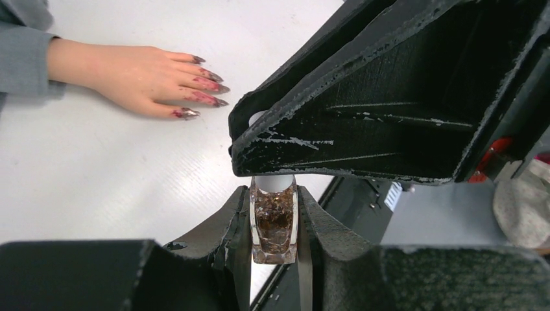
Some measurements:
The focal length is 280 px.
**Please tell me the depth of pixel (98,105) as seen from the camera. Give it in inches.**
13.3

**What's the distance to pixel (465,105) from the camera position? Give it in inches.**
3.6

**What's the distance to pixel (514,83) from the camera position? Give it in inches.**
3.2

**Find the distance between pixel (279,108) and the camera. Give it in inches.**
3.6

**Tell me the distance between the camera and pixel (83,45). Give it in inches.**
11.9

**How long would a straight line from pixel (279,108) to pixel (347,198) be? Give it in inches.**
17.0

**How far from the camera would you say pixel (205,50) is? Give it in inches.**
17.1

**If I drew a straight line from pixel (465,105) to pixel (98,105), how long would it be? Give it in inches.**
14.9

